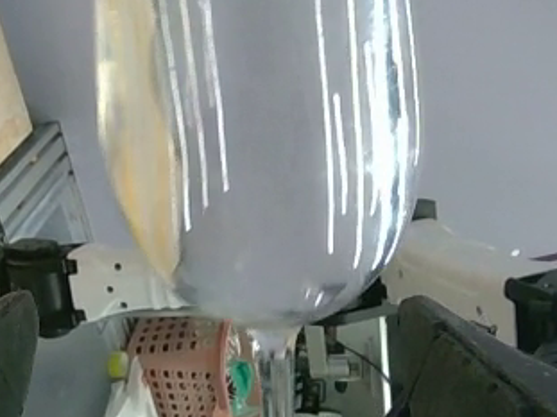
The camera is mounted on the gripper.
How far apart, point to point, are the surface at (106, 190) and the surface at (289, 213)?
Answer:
87.2 centimeters.
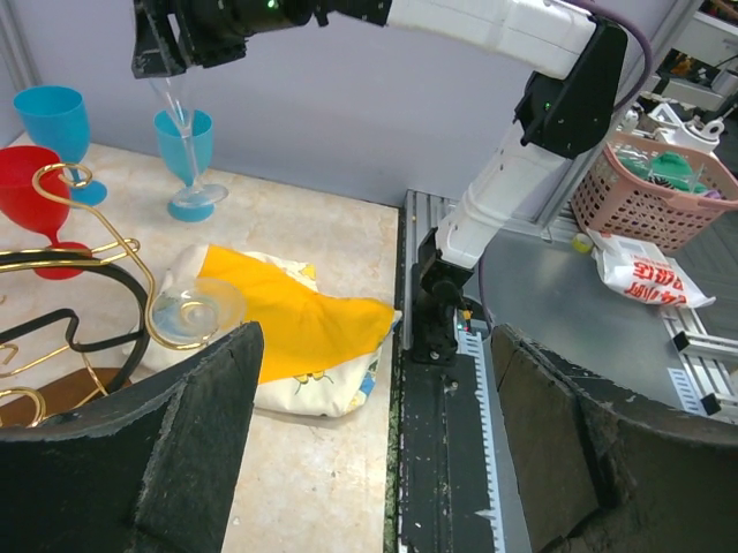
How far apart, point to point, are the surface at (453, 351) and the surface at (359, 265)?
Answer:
21.8 centimeters.
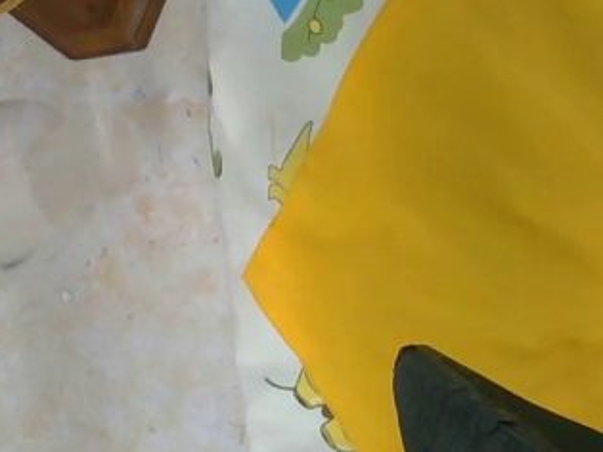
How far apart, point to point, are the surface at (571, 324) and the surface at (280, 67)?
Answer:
13.3 centimeters.
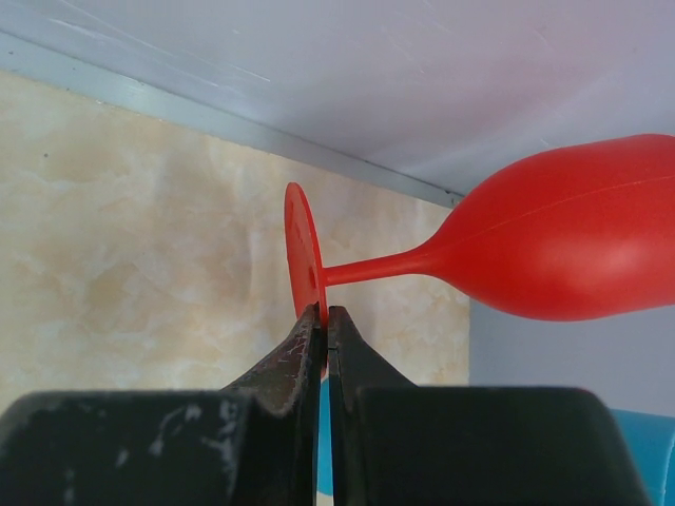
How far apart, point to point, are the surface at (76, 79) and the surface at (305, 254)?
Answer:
12.2 centimeters.
